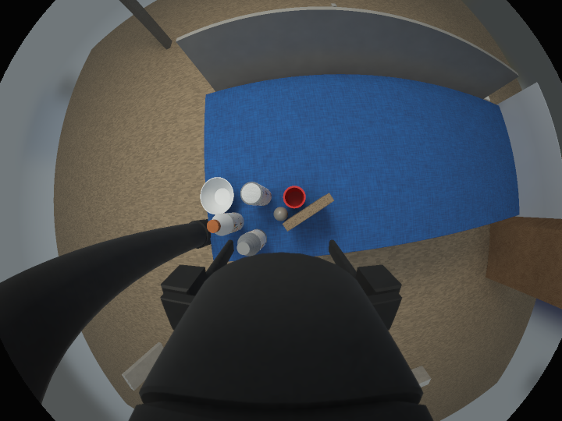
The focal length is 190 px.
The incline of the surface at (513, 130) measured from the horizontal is 90°.
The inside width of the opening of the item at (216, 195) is 103 millimetres.
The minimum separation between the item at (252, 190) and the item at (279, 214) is 27 millimetres.
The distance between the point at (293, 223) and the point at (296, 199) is 160 millimetres.
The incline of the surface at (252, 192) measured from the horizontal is 0°.
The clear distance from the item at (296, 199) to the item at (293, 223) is 10 millimetres.
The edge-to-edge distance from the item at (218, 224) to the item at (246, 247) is 28 millimetres.
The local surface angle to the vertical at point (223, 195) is 90°.
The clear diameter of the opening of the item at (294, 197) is 47 millimetres.
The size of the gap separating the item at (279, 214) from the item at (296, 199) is 13 millimetres.
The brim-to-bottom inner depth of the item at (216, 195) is 42 millimetres.
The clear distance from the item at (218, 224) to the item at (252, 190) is 59 millimetres.
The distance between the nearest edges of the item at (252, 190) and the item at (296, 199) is 40 millimetres.
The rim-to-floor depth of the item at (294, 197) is 68 millimetres.
